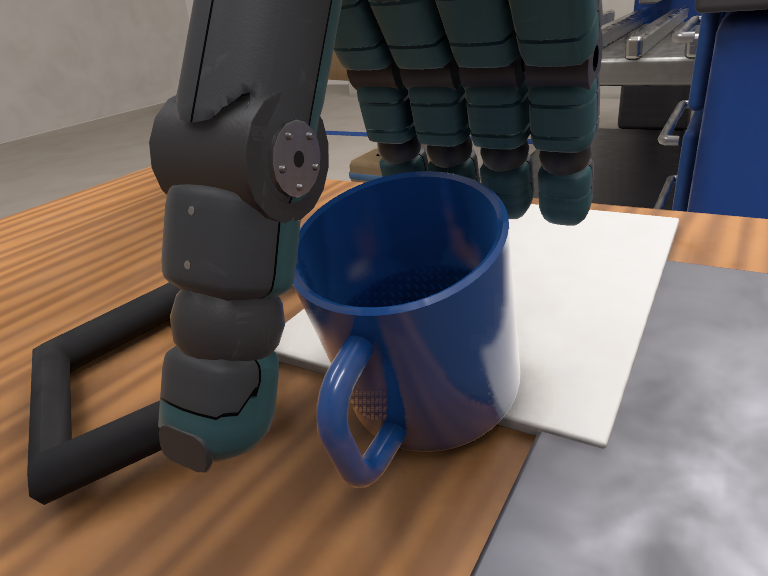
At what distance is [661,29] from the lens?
7.589ft

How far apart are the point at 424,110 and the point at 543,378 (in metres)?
0.144

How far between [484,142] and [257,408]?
16.9 centimetres

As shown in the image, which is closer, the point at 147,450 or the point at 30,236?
the point at 147,450

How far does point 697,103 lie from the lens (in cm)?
91.1

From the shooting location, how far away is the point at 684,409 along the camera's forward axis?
0.265 metres

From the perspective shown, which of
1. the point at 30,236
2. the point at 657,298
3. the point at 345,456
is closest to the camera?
the point at 345,456

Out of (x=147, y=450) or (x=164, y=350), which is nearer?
(x=147, y=450)

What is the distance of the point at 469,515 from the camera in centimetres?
23.0

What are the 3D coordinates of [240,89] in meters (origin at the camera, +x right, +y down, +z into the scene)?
(-0.032, -0.044, 0.128)

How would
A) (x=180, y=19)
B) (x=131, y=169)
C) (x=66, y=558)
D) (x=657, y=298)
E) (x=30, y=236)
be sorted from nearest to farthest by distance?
(x=66, y=558) → (x=657, y=298) → (x=30, y=236) → (x=131, y=169) → (x=180, y=19)

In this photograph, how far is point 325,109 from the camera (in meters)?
5.750

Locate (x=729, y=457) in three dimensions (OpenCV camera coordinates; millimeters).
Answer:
(143, 70, 238)

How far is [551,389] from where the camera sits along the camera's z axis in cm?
28.2

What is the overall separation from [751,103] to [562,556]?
86.5 cm

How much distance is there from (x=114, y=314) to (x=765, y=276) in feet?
1.357

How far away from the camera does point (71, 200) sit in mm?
678

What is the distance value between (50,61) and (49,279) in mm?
6763

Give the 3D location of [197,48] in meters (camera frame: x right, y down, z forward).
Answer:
(-0.043, -0.055, 0.131)

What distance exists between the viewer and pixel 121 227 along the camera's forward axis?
576 mm

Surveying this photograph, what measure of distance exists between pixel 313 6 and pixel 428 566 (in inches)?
7.38

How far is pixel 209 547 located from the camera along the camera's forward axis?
0.744ft

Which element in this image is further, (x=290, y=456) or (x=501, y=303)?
(x=290, y=456)
